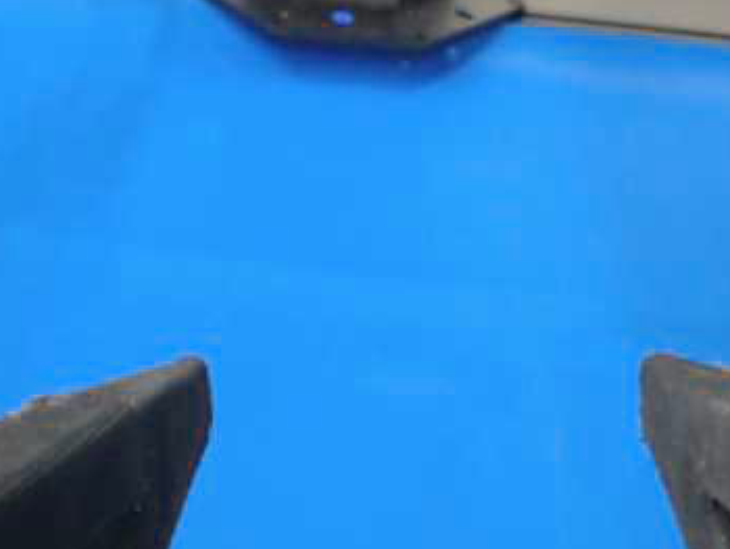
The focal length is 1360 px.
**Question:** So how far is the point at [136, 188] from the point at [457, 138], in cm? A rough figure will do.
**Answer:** My estimate is 16 centimetres.

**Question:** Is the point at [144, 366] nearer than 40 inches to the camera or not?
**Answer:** Yep

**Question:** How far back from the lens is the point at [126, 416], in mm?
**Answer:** It's roughly 127 millimetres from the lens.

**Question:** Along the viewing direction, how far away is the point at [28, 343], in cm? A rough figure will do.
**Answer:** Depth: 55 centimetres.

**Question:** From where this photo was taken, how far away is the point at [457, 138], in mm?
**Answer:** Close to 688 millimetres.

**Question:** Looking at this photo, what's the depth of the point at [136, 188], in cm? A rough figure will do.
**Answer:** The point at [136, 188] sits about 63 centimetres away.

